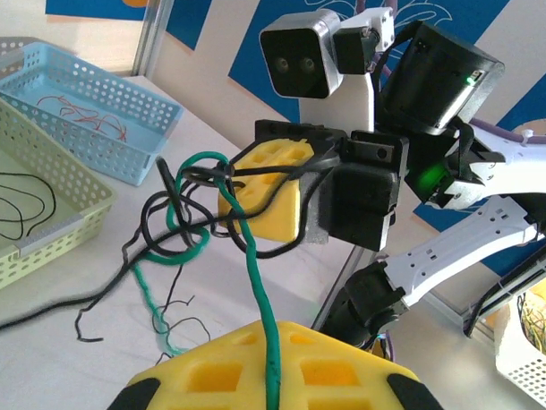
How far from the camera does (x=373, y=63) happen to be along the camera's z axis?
19.6 centimetres

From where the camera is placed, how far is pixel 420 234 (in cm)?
79.6

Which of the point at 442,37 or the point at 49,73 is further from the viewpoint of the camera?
the point at 49,73

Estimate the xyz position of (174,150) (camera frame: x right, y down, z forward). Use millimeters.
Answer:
(-211, -115, 749)

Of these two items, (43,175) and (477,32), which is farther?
(477,32)

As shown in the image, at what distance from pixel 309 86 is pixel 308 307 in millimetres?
467

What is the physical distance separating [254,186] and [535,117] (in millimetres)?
672

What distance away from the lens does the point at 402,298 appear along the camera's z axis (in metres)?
0.480

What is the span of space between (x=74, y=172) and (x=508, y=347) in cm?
84.3

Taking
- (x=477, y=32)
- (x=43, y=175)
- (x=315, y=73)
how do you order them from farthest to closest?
(x=477, y=32) → (x=43, y=175) → (x=315, y=73)

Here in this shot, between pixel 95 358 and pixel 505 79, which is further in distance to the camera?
pixel 505 79

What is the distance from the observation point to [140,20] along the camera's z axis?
852mm

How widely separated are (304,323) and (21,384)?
0.380m

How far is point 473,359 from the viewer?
70.7 centimetres

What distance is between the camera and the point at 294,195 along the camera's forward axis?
170 millimetres

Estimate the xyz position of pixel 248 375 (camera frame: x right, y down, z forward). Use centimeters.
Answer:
(-0.5, 3.2, 6.6)

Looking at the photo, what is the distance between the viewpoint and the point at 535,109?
24.54 inches

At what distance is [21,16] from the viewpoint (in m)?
0.622

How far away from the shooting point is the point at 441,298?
0.803 metres

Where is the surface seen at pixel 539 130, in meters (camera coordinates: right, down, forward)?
(0.476, -0.134, 0.631)

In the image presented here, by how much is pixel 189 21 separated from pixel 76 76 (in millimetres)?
310

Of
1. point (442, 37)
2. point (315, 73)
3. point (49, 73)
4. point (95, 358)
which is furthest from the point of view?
point (49, 73)

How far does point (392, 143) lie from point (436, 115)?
0.068 m
